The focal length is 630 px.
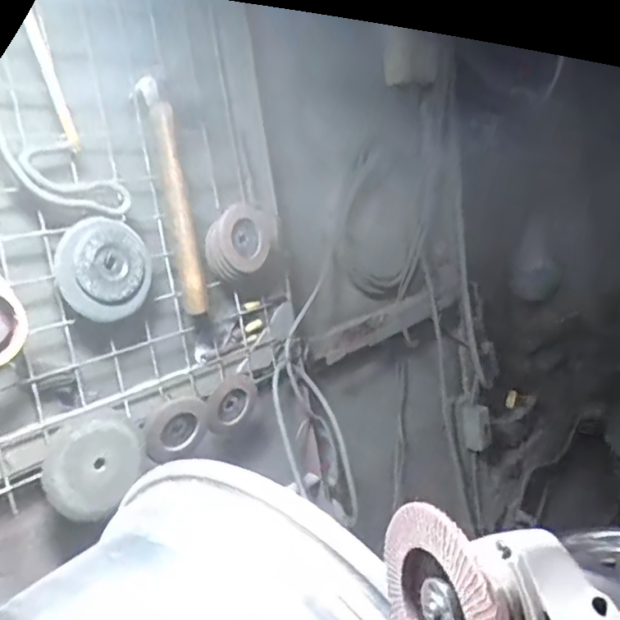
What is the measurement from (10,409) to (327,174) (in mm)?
705

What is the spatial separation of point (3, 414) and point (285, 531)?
0.394 metres

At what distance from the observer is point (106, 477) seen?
72.5 centimetres

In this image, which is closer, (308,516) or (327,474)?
(308,516)

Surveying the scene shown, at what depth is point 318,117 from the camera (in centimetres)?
110.8

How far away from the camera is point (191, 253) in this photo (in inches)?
31.08

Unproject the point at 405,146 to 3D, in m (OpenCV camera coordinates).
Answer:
(0.156, -0.266, 1.020)

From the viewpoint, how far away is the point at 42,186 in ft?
2.212

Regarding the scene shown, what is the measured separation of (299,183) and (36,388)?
0.684 meters

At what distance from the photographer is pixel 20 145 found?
0.662 m

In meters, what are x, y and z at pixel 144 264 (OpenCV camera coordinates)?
(-0.198, -0.054, 0.749)

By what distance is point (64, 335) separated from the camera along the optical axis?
705mm

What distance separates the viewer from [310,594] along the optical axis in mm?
390

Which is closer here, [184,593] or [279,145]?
[184,593]

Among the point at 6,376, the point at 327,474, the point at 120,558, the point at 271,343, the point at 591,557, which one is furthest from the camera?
the point at 591,557

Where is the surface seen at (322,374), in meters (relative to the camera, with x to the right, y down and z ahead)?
(0.023, 0.119, 1.157)

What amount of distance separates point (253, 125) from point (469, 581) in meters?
0.731

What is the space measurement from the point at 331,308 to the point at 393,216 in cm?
21.1

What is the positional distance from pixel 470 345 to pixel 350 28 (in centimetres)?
65.5

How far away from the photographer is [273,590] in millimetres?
399

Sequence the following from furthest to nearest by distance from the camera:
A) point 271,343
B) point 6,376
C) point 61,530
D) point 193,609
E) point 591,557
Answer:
1. point 591,557
2. point 271,343
3. point 61,530
4. point 6,376
5. point 193,609

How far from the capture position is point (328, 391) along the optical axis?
1191 millimetres

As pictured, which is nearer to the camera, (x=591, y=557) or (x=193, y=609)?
(x=193, y=609)
